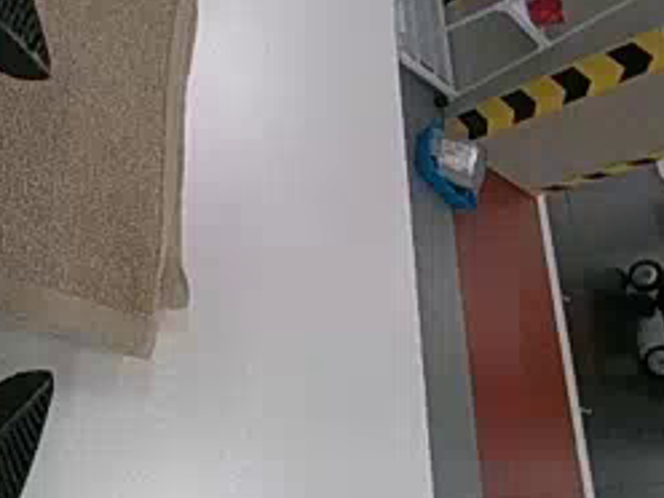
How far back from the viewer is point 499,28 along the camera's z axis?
2.267 m

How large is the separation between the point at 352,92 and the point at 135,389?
27.8 centimetres

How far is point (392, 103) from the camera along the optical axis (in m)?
0.474

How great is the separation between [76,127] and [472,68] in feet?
7.489

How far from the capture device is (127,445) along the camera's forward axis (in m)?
0.241

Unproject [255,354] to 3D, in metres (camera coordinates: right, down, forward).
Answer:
(-0.041, 0.055, 0.306)

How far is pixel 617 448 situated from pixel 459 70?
203.7 cm

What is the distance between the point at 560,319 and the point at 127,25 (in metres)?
2.913

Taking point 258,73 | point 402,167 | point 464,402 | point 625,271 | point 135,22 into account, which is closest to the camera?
point 135,22

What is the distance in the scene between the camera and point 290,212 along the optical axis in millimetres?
354

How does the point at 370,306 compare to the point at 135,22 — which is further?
the point at 370,306

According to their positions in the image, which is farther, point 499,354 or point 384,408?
point 499,354

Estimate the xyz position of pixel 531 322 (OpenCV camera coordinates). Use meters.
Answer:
(0.862, 0.318, 2.633)

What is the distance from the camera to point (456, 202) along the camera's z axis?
87.06 inches

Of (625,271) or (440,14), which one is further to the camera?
(625,271)

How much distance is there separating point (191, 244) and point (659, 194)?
582.5 cm

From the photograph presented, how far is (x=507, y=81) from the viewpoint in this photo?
2209mm

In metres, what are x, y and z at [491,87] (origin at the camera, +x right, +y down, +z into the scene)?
(0.605, -0.623, 2.256)

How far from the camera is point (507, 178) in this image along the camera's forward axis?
107.51 inches

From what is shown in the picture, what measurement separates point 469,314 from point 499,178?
80.4 centimetres

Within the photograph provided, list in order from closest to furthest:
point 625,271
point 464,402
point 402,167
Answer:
1. point 402,167
2. point 464,402
3. point 625,271

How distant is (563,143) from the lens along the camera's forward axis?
2.426m

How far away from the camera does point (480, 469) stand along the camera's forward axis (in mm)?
2010
